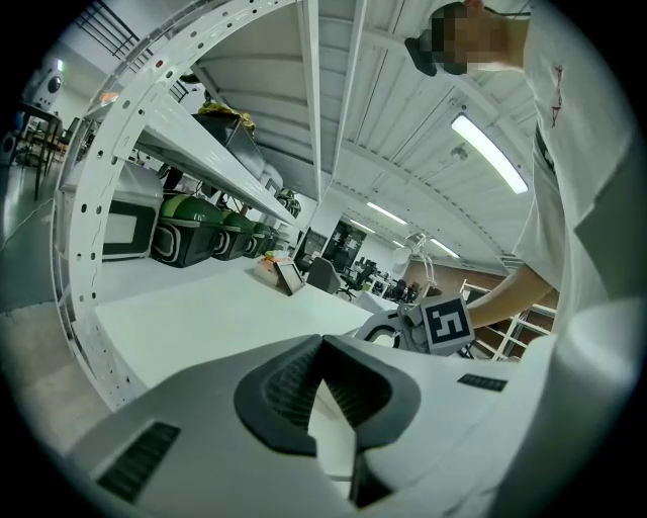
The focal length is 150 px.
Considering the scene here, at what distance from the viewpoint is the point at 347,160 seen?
3.110 m

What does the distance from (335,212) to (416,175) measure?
109.28 inches

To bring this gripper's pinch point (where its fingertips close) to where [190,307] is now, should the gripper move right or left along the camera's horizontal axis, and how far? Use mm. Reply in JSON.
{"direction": "left", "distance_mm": 229}

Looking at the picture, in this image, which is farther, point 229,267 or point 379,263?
point 379,263

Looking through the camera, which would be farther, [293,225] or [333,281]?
[333,281]

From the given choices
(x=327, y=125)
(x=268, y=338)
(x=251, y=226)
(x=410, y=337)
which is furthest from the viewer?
(x=327, y=125)

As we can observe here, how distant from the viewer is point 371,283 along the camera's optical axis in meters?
5.211

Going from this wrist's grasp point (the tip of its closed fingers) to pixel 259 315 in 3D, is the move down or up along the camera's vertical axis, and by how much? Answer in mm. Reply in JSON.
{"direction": "down", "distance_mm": 71}

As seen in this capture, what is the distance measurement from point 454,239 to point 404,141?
346.8 cm

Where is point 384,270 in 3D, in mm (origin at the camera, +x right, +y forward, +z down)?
(1984, 4779, 496)

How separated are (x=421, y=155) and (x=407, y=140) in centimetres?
35.0

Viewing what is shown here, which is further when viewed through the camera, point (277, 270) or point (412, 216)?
point (412, 216)

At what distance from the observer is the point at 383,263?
4.765m

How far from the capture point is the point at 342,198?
15.963 feet

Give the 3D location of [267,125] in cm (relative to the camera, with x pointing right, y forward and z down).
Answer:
(-34.4, 72.9, -78.8)

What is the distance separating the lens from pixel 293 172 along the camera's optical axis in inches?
50.84

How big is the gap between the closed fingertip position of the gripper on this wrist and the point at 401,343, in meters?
0.175

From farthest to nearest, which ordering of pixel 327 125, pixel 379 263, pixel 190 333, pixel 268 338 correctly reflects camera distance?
pixel 379 263 → pixel 327 125 → pixel 268 338 → pixel 190 333

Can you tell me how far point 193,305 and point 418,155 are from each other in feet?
9.955

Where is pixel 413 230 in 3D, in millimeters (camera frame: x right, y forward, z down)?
(2771, 4272, -783)

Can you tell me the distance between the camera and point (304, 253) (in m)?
2.903

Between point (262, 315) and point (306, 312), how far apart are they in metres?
0.145

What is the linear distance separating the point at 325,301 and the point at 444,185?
10.387 feet

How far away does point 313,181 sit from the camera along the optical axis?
1.291 m

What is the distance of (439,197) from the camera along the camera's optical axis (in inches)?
99.63

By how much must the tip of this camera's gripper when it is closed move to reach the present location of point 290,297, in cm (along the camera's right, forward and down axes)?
(-11.1, 34.2, 7.7)

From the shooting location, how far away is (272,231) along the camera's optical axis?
55.60 inches
